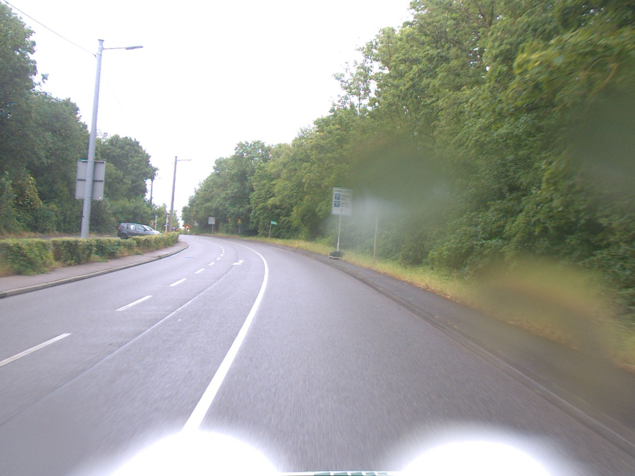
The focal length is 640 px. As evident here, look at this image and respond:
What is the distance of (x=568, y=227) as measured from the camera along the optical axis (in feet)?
54.0

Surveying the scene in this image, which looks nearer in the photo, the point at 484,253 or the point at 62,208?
the point at 484,253

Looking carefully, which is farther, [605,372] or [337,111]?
[337,111]

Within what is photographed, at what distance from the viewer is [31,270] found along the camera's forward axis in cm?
1961

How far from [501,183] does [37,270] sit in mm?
14727

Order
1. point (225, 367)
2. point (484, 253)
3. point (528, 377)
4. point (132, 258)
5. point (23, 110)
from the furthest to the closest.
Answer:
point (23, 110) > point (132, 258) > point (484, 253) > point (225, 367) > point (528, 377)

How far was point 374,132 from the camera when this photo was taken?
34.4m

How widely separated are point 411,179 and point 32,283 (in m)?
16.3

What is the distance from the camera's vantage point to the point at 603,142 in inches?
295

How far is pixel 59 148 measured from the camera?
69.6m

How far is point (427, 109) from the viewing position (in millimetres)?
29870

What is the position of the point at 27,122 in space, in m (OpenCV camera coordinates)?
(-23.70, -9.01, 52.89)

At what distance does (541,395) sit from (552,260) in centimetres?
1132

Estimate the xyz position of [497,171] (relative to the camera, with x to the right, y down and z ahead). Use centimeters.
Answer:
(557, -194, 1964)

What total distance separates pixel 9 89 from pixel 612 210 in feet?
177

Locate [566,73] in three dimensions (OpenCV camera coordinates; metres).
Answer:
(3.62, -2.27, 9.21)

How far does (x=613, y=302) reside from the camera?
12.9 metres

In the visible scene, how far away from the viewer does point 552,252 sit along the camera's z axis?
16.9 meters

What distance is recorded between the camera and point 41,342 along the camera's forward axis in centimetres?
898

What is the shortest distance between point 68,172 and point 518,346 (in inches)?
2831

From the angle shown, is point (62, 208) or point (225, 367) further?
point (62, 208)

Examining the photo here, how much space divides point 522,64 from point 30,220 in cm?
6087

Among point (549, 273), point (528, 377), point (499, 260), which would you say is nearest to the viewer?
point (528, 377)
